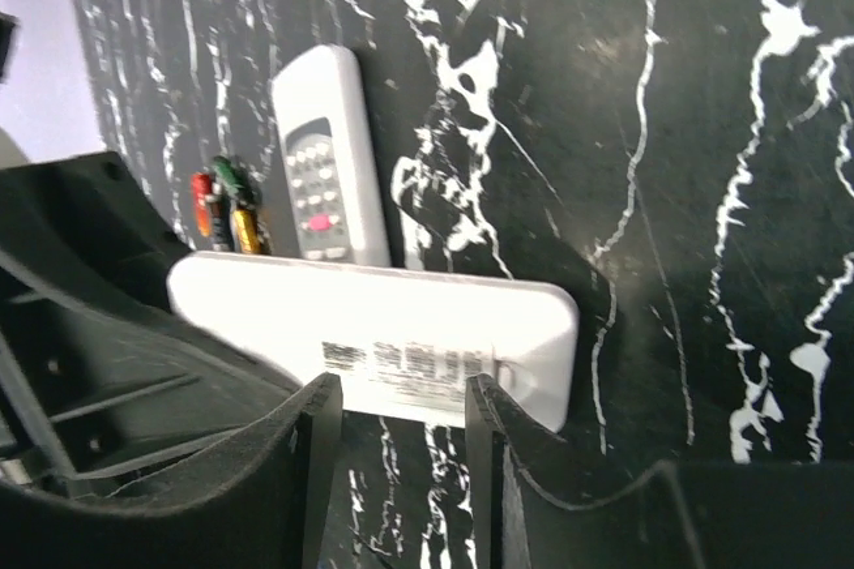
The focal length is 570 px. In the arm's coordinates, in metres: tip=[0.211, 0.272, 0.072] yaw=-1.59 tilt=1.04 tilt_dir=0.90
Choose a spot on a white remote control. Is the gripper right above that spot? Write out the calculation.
White remote control: pixel (319, 84)
Going straight down, the gripper lands at: (468, 363)
Error right in the picture ~ -0.108 m
Error up in the picture ~ 0.081 m
Picture right, in the arm's axes = (cos(yaw), sin(yaw)) = (cos(-1.59), sin(-1.59)) = (-0.019, -1.000)
Picture up, in the arm's axes = (-sin(yaw), cos(yaw)) = (1.000, -0.019)
Move = error right * picture right + error up * picture up = -0.108 * (-0.019, -1.000) + 0.081 * (1.000, -0.019) = (0.083, 0.106) m
Target = tip + move = (0.211, 0.272) + (0.083, 0.106) = (0.294, 0.378) m
Distance to move = sqrt(0.083**2 + 0.106**2) = 0.135 m
Lined up (within 0.02 m)? 0.135 >= 0.02, so no
